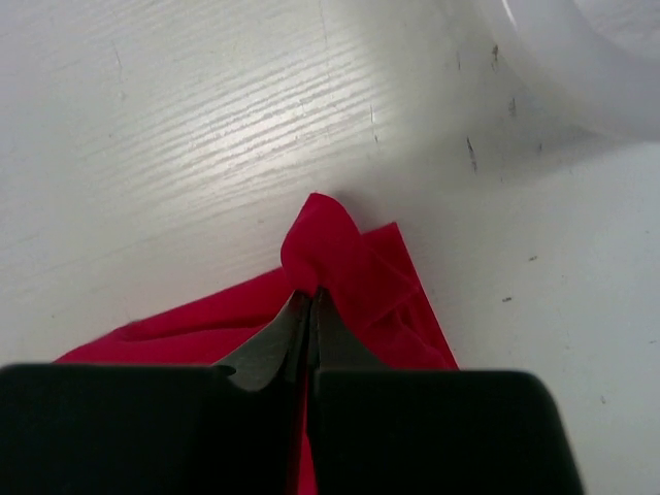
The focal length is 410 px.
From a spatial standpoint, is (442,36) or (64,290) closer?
(442,36)

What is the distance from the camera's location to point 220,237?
185 millimetres

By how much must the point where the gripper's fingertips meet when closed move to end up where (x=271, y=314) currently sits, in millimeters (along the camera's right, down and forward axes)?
(-21, 12, 40)

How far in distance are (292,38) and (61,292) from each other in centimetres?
15.9

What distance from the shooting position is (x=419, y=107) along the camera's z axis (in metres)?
0.170

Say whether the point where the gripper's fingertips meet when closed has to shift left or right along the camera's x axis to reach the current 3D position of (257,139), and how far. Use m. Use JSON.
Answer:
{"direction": "left", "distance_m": 0.025}

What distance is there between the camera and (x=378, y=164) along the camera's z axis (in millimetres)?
176

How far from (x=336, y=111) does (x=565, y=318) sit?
14.3 centimetres

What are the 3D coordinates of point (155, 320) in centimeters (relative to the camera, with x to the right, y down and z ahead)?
(-8.5, 3.2, 19.5)

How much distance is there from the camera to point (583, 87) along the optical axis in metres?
0.166

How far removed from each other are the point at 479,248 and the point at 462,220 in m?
0.015

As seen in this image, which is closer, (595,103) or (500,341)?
(595,103)

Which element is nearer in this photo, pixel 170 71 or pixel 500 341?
pixel 170 71

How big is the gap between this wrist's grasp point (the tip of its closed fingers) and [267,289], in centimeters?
4.5

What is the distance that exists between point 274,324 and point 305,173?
0.090m

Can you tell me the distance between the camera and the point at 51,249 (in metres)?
0.188

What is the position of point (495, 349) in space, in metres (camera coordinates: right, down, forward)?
(0.080, 0.046, 0.194)

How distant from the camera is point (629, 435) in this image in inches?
7.96

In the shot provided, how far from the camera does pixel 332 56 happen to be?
0.167 m

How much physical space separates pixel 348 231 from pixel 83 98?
12.9 centimetres

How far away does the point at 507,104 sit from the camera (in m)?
0.169

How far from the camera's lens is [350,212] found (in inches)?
7.13

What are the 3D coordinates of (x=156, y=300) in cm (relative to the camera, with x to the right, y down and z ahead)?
(-8.3, 2.2, 19.3)

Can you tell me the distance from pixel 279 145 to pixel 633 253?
0.167 metres

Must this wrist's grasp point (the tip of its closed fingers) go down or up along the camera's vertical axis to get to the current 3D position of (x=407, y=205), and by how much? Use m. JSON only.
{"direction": "up", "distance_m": 0.038}
